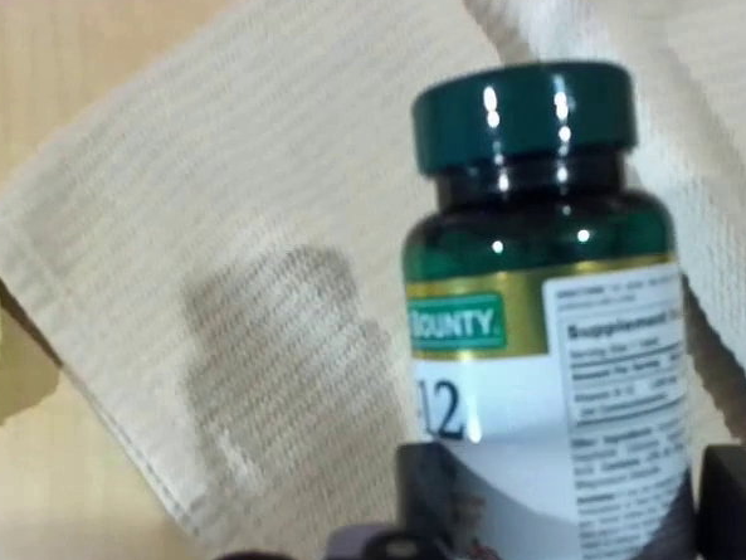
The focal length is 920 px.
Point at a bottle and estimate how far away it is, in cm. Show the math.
Location: (537, 266)
Opposite edges: (416, 393), (685, 364)
Apparent span = √((685 - 416)² + (393 - 364)²) = 271 px
Actual span ≈ 4.6 cm
Distance from the camera = focal length × actual span / apparent span = 920 × 4.6 / 271 = 15.6 cm
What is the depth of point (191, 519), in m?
0.287
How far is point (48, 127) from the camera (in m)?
0.308
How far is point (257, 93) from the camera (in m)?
0.296
